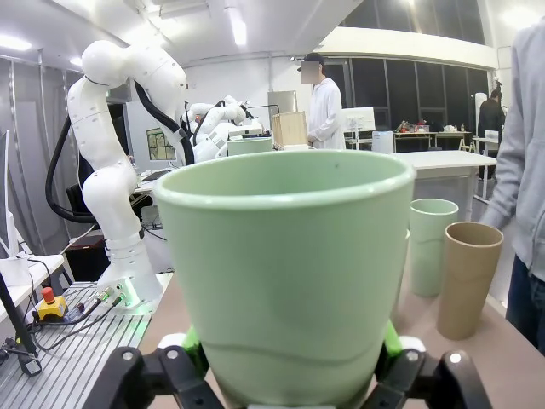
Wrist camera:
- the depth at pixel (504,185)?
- 0.6 m.
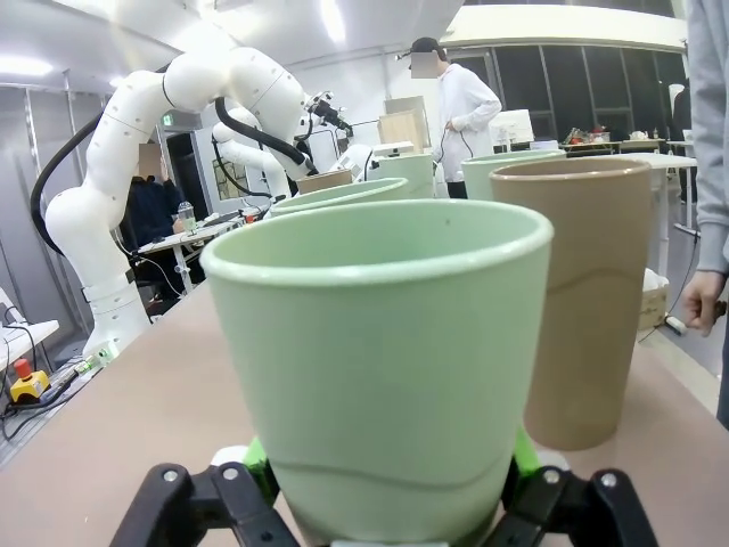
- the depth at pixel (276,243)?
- 0.1 m.
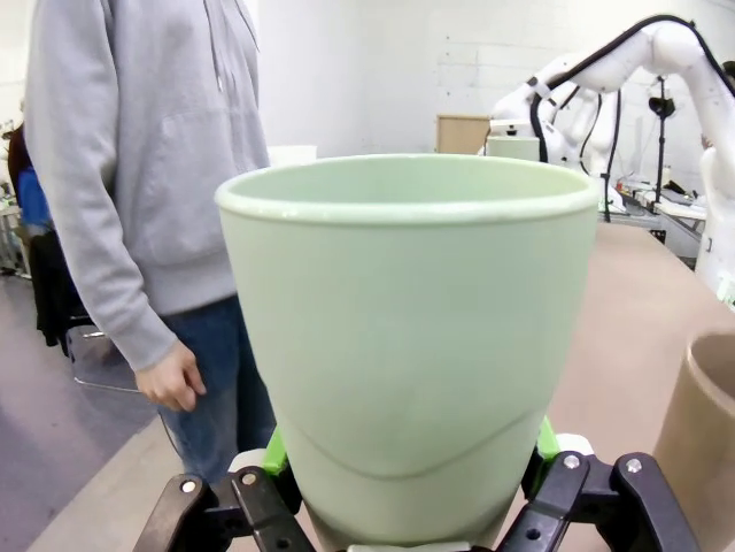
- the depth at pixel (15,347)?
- 2.1 m.
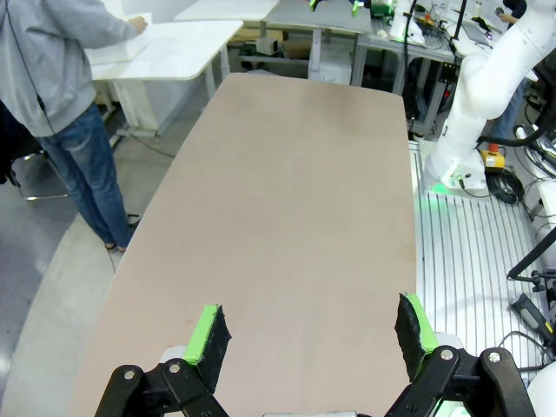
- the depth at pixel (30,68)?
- 0.7 m.
